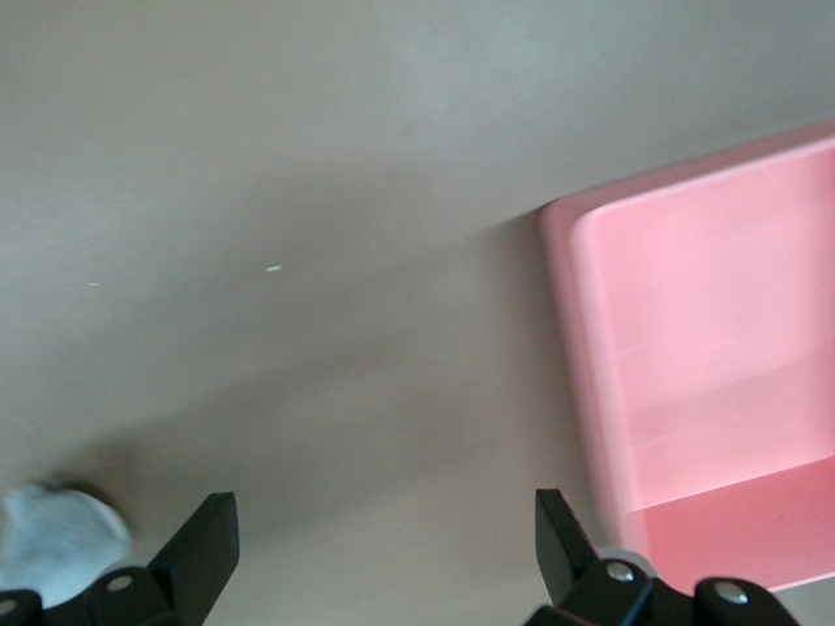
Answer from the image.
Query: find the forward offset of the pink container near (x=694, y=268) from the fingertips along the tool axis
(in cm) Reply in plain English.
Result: Depth-wise, along the approach, the pink container lies in front of the fingers by 23.5 cm.
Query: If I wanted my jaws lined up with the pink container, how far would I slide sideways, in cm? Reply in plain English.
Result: Seen from the wrist camera, the pink container is offset from the fingertips by 22.7 cm right.
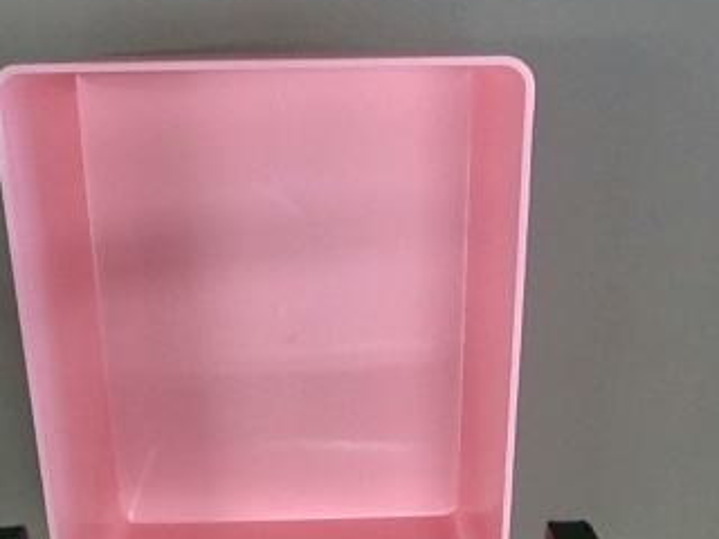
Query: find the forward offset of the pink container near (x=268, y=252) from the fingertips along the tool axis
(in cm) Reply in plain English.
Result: Depth-wise, along the approach, the pink container lies in front of the fingers by 34.8 cm.
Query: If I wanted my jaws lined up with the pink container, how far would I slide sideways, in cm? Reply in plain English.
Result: Seen from the wrist camera, the pink container is offset from the fingertips by 3.2 cm left.
